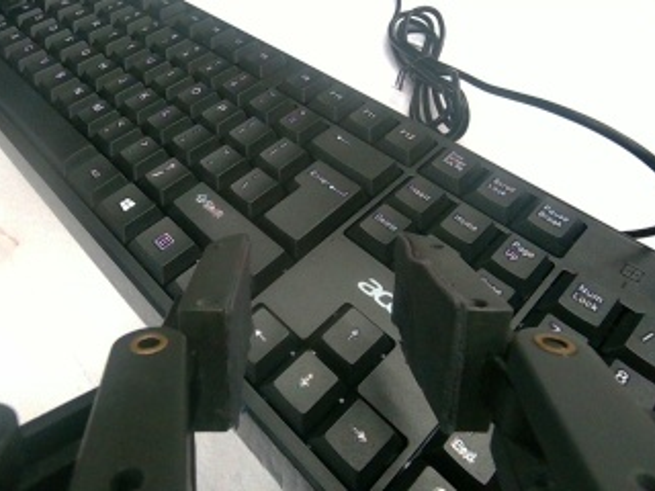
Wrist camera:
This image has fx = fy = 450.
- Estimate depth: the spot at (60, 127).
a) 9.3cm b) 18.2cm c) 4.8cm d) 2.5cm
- b)
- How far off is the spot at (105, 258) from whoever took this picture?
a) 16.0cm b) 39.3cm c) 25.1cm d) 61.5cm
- a)
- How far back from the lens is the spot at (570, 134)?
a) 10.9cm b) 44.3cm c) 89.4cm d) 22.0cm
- d)
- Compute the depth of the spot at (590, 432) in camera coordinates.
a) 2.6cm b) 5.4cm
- b)
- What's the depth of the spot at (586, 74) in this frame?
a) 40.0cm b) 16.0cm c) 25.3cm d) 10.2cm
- c)
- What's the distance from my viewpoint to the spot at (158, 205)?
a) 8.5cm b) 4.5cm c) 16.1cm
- c)
